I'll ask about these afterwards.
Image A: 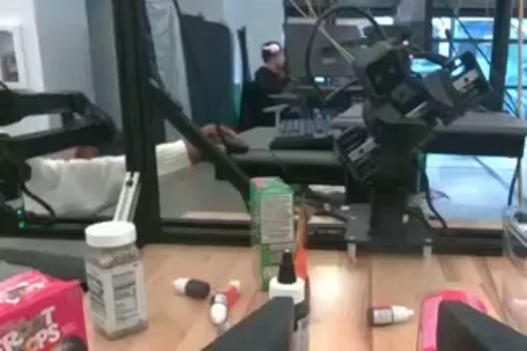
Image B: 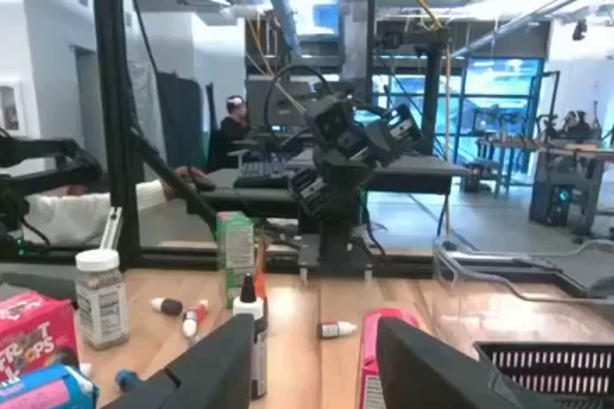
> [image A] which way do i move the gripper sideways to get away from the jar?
Right.
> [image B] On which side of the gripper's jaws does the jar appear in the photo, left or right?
Left.
